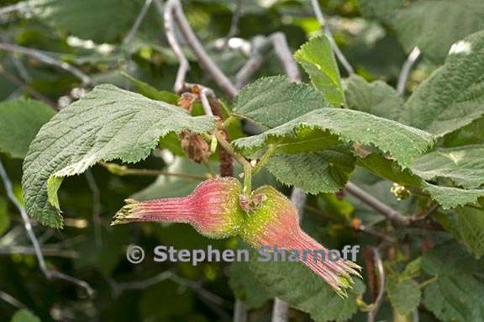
> What depth does the camera see the green leaf at (349,132) at in inches? Answer in JSON.
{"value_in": 14.0}
> What depth does the camera see the pink beaked hazelnut husk at (192,209) at in inches? Answer in JSON.
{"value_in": 14.6}
> What depth does the camera see the gray twig at (377,204) at in inches? Answer in JSON.
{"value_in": 19.2}
> What depth does the camera see the green stem at (239,161) at in inches? Answer in JSON.
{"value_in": 15.2}
> How wide is the green stem at (239,161) where the fingers would close on it in inches? Answer in JSON.
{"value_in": 0.1}
> How much length does the green leaf at (349,132) have in inches? Answer in JSON.
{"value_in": 2.3}
> What is the true length of the green stem at (239,161), not its size in pixels in inches? Answer in JSON.
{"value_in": 0.8}
